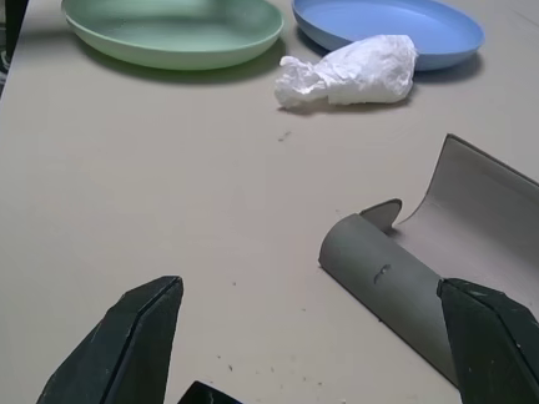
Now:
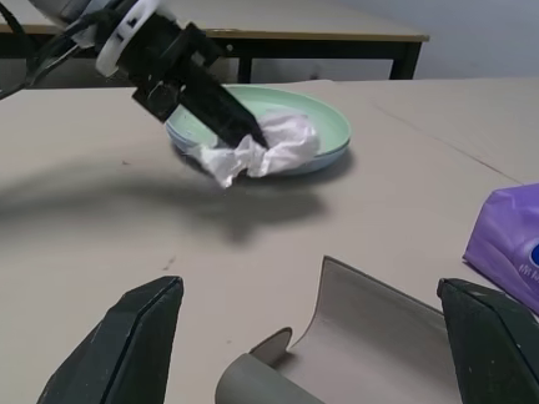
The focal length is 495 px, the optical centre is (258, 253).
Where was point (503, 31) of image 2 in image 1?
out of view
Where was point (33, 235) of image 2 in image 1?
[158, 95]
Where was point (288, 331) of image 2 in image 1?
[398, 203]
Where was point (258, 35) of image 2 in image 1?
out of view
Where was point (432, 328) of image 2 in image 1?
out of view
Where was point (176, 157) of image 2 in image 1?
[299, 41]
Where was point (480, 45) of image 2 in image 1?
out of view
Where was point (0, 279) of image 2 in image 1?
[129, 129]
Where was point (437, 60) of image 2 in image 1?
out of view
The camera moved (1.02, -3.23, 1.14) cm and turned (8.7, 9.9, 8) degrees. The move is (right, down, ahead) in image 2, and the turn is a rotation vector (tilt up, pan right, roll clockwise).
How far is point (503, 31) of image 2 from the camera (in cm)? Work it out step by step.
Match in image 1: out of view, so can't triangulate
Depth ~ 151.7 cm
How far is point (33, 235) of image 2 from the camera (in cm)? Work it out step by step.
Match in image 1: (158, 95)
Lens distortion: small
Without the rotation = (158, 95) rotated by (-8.7, -9.9, -8) degrees = (53, 190)
Disparity in y = 190 - 235 = -45 px
Pixels from centre = 190 - 253 = -63 px
Depth = (focal length * move down - pixels from centre * move ahead) / disparity = (495 * (-3.23) - (-63) * 1.14) / (-45) = (-1598.85 - (-71.82)) / (-45) = -1527.03 / (-45) = 33.9 cm
